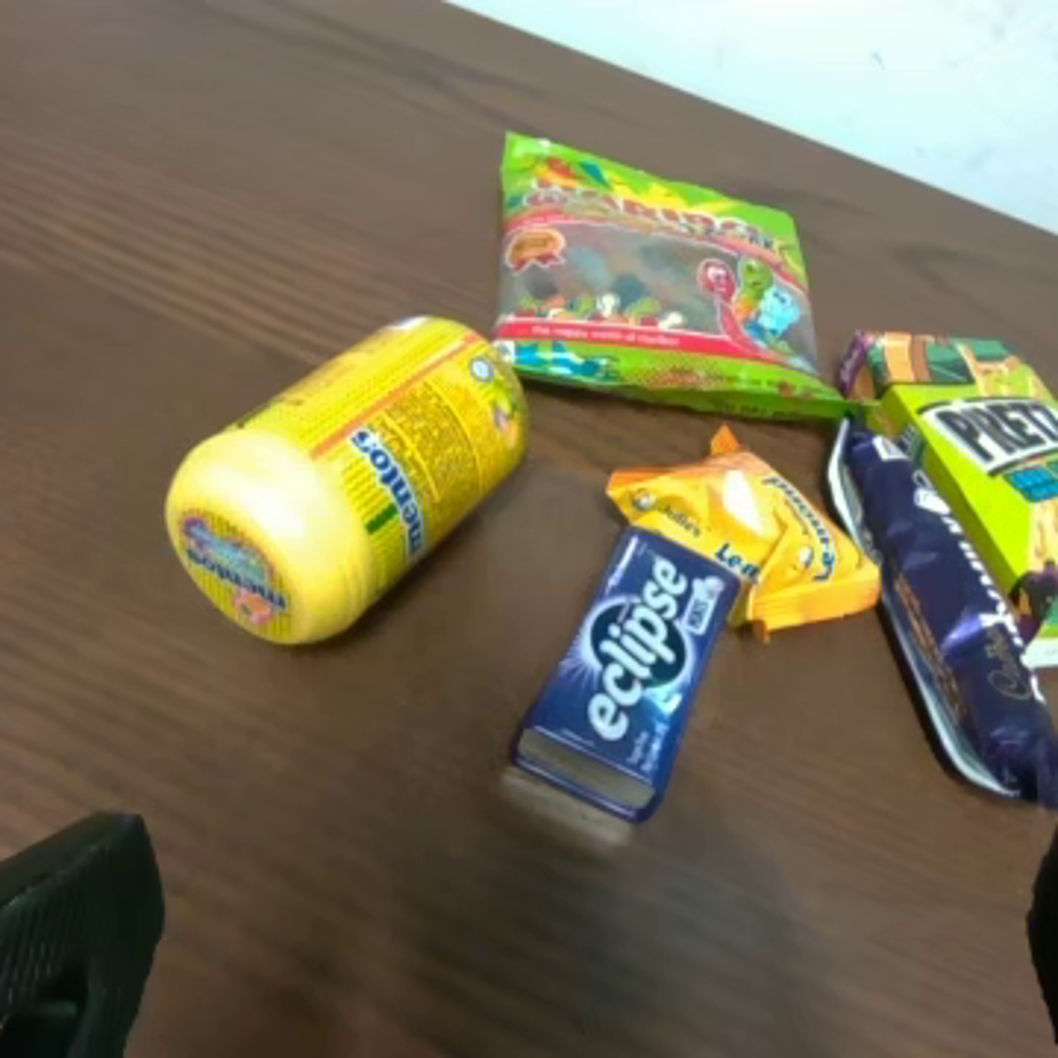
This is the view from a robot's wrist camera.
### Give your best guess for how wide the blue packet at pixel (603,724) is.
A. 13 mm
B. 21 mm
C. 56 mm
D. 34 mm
D. 34 mm

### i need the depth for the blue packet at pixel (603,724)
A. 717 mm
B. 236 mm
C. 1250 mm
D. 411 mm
B. 236 mm

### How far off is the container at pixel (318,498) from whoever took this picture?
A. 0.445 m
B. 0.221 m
B. 0.221 m

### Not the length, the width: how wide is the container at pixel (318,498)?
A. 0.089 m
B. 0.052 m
B. 0.052 m

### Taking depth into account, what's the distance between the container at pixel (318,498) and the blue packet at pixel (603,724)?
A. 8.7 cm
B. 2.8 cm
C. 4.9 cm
A. 8.7 cm

